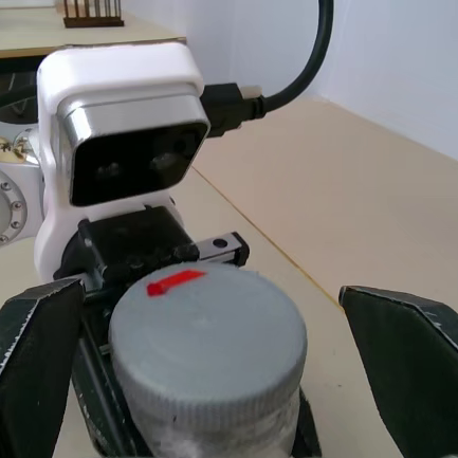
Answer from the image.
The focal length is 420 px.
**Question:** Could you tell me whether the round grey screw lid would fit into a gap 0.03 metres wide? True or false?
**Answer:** false

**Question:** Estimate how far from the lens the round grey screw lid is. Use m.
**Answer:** 0.098 metres

